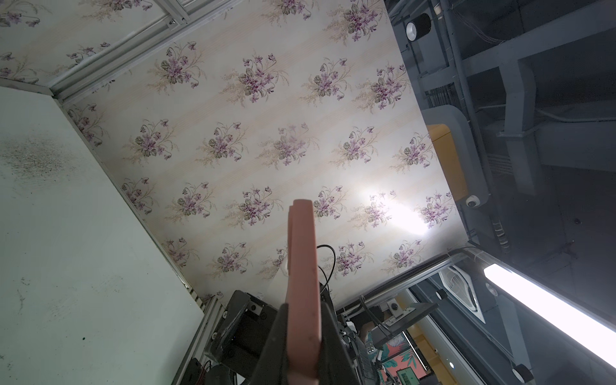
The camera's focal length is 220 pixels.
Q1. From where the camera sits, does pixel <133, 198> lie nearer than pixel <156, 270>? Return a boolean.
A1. False

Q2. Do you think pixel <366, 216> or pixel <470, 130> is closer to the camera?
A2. Pixel <366, 216>.

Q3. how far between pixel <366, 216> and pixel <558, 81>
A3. 222.2 cm.

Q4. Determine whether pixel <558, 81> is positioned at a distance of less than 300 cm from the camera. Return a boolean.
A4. True

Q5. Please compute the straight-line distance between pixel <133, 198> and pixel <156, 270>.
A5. 24.8 cm.

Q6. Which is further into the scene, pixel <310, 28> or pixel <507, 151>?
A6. Pixel <507, 151>.

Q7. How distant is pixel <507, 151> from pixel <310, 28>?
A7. 233.9 cm.

